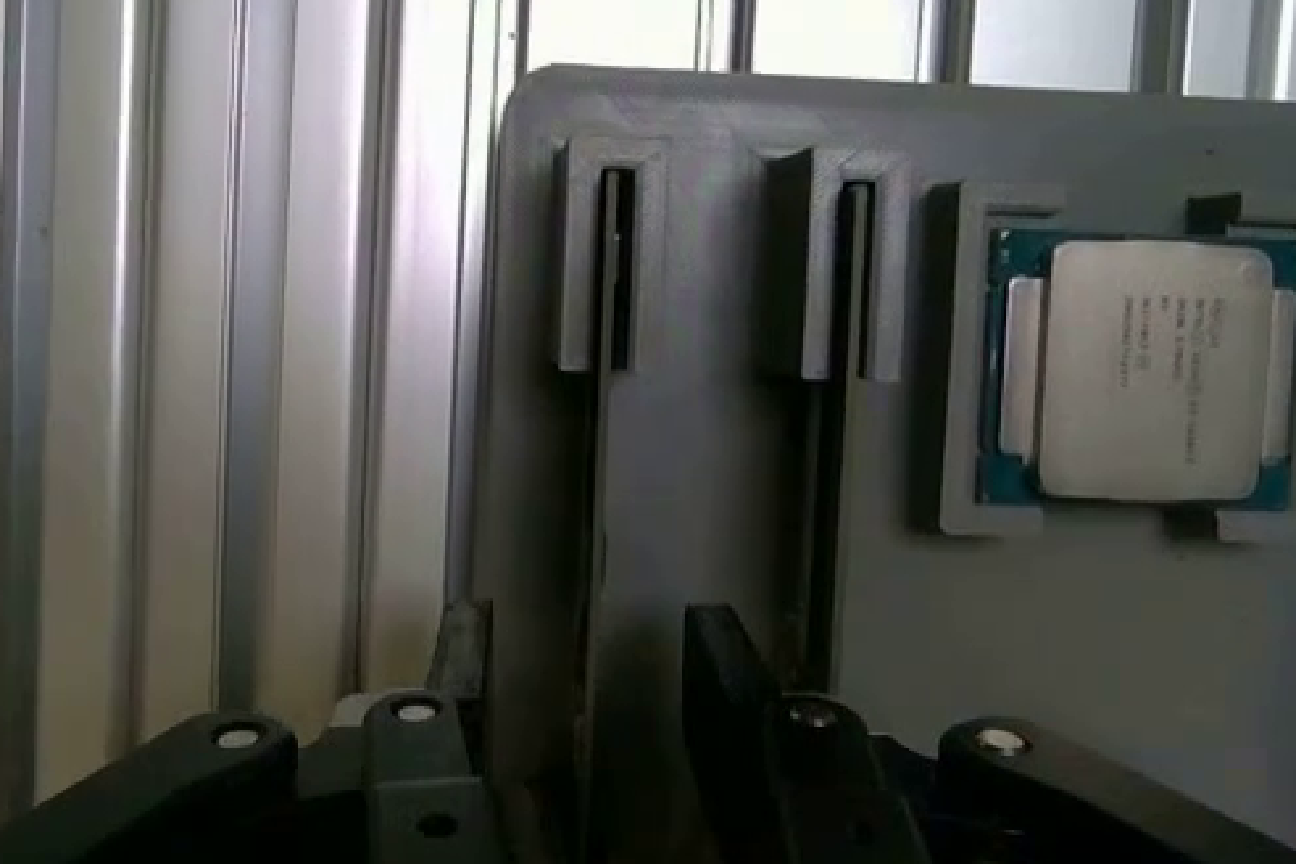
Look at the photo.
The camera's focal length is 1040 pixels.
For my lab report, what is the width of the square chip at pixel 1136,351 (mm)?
Somewhere near 51mm.

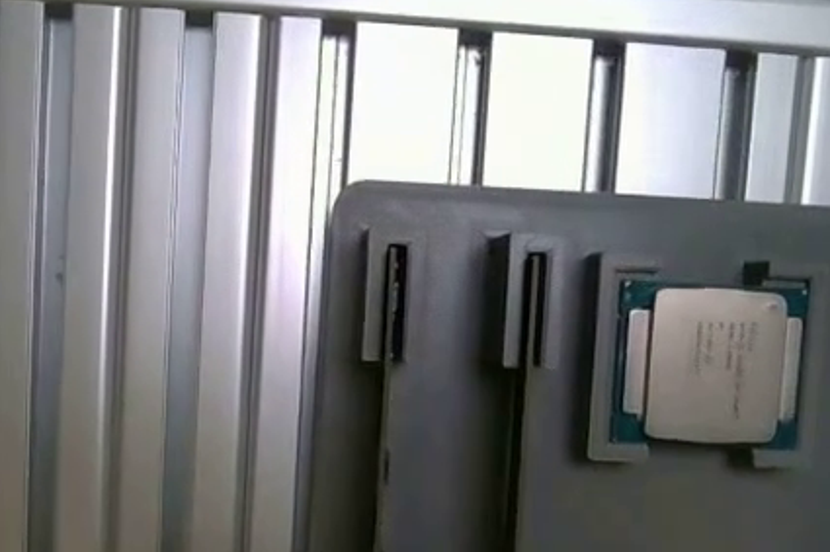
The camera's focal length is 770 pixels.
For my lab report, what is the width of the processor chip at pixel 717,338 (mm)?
Somewhere near 38mm.

